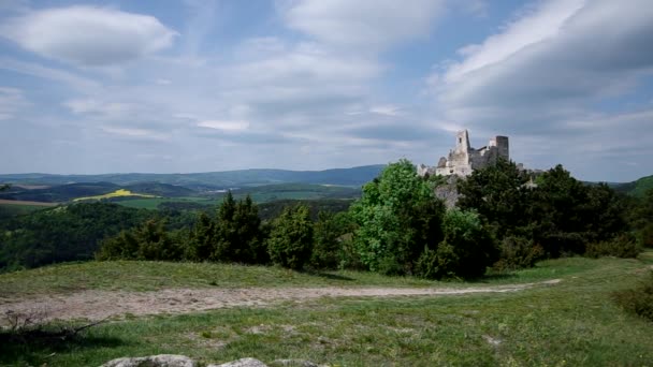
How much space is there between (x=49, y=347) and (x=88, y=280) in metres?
10.0

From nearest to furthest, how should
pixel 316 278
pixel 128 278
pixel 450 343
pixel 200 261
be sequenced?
1. pixel 450 343
2. pixel 128 278
3. pixel 316 278
4. pixel 200 261

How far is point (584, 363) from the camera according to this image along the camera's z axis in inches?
418

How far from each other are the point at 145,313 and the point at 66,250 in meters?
71.4

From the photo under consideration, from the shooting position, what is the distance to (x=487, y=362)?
9922mm

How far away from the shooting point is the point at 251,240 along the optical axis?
28562 mm

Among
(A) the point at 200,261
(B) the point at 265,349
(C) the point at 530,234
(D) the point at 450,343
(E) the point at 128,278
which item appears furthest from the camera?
(C) the point at 530,234

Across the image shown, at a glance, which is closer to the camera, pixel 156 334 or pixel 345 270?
pixel 156 334

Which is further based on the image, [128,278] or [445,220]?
[445,220]

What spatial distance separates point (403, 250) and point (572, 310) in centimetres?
1440

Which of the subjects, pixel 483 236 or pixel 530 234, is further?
pixel 530 234

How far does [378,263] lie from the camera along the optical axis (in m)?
30.6

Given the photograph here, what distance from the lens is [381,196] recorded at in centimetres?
3284

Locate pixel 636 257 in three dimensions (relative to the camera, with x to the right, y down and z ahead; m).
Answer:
(23.79, 5.65, 34.97)

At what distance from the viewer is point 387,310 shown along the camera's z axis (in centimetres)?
1362

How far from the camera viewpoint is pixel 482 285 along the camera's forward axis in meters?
25.5

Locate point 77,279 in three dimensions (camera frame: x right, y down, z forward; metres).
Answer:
(-9.38, 3.63, 17.19)

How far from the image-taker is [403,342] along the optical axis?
33.8ft

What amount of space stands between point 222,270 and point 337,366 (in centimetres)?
1475

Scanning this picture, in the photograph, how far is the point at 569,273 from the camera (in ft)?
98.0

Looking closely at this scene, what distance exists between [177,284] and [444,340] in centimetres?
1123

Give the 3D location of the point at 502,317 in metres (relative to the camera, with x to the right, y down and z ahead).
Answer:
(5.21, 3.97, 13.51)

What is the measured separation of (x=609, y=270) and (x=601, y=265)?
502 centimetres
